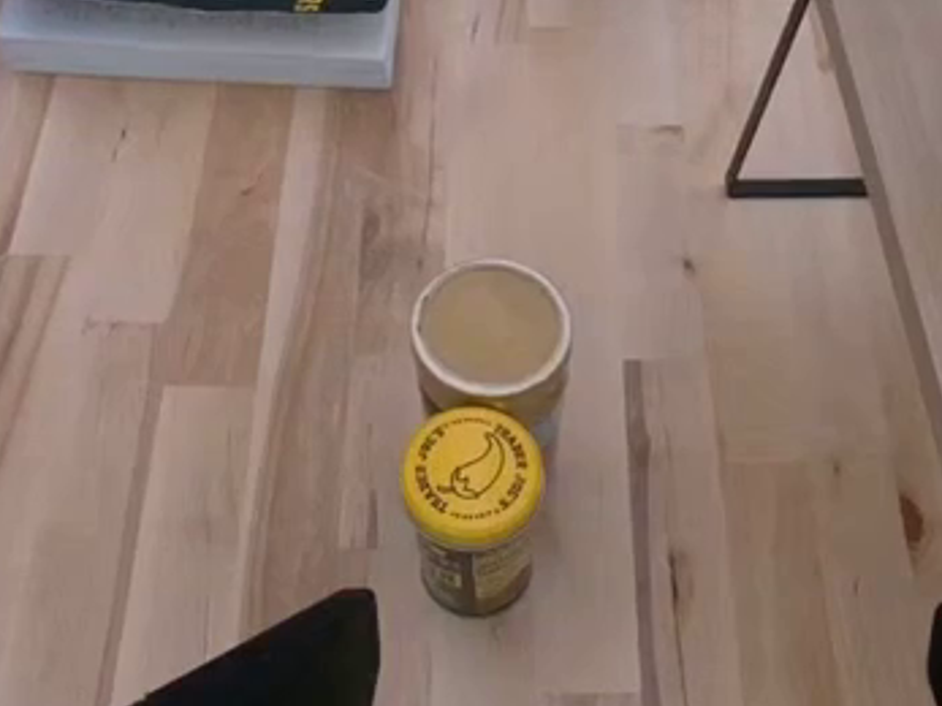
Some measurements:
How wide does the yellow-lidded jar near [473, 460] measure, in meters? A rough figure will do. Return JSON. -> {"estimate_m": 0.04}
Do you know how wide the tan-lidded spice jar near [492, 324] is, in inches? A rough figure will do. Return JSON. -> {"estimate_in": 2}
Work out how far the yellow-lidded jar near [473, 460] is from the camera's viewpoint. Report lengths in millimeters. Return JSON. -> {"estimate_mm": 297}
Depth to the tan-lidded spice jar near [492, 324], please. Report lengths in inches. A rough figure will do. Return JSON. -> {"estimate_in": 13}
